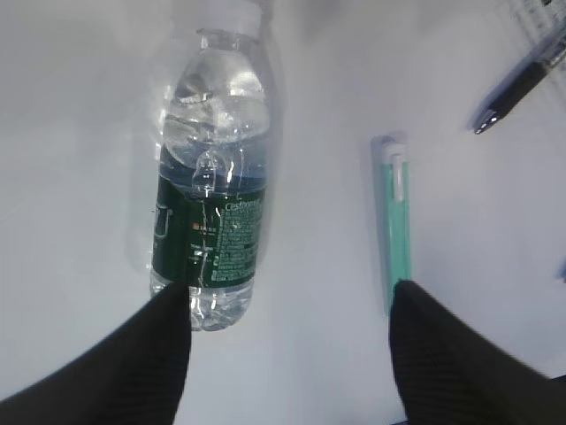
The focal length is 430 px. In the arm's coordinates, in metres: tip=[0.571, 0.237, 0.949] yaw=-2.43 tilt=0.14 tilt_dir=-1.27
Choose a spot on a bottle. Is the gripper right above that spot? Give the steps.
Bottle: at (217, 127)
Spot straight below the gripper: (273, 187)
Gap right in the picture: about -0.030 m
Gap up in the picture: about 0.042 m
Picture right, in the arm's axes = (cos(yaw), sin(yaw)) = (cos(-2.43), sin(-2.43)) = (-0.757, -0.653)
Picture up, in the arm's axes = (-sin(yaw), cos(yaw)) = (0.653, -0.757)
Move = gap right * picture right + gap up * picture up = -0.030 * (-0.757, -0.653) + 0.042 * (0.653, -0.757) = (0.050, -0.012) m
Goal = tip + move = (0.571, 0.237) + (0.050, -0.012) = (0.621, 0.225) m
Length of the move = sqrt(0.050^2 + (-0.012)^2) = 0.051 m
Lined up (within 0.02 m)? 0.051 >= 0.02, so no
